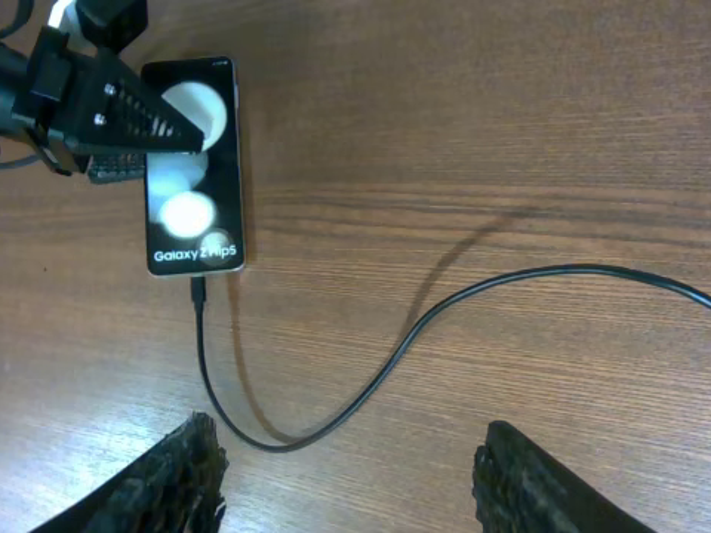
If I'm looking through this camera, how far away is point (489, 247)?
(A) 171 mm
(B) 284 mm
(C) 102 mm
(B) 284 mm
Tell me the distance from the viewpoint to point (138, 372).
(A) 387 mm
(B) 1231 mm
(C) 691 mm
(A) 387 mm
please estimate depth for point (658, 34)
(A) 169 mm
(B) 111 mm
(C) 258 mm
(C) 258 mm
what is distance between point (131, 34) and point (489, 247)
(A) 80 mm
(B) 155 mm
(C) 303 mm
(C) 303 mm
Looking at this photo, what's the depth of point (139, 142)?
(A) 308 mm
(B) 654 mm
(C) 1391 mm
(A) 308 mm
I'd like the distance from the camera to point (338, 422).
(A) 218 mm
(B) 313 mm
(C) 450 mm
(B) 313 mm
I'd like the distance from the camera to point (234, 357).
(A) 167 mm
(B) 1544 mm
(C) 736 mm
(D) 351 mm
(D) 351 mm
Compute the depth of point (131, 34) in camera coordinates.
(A) 207 mm
(B) 121 mm
(C) 604 mm
(D) 354 mm
(D) 354 mm
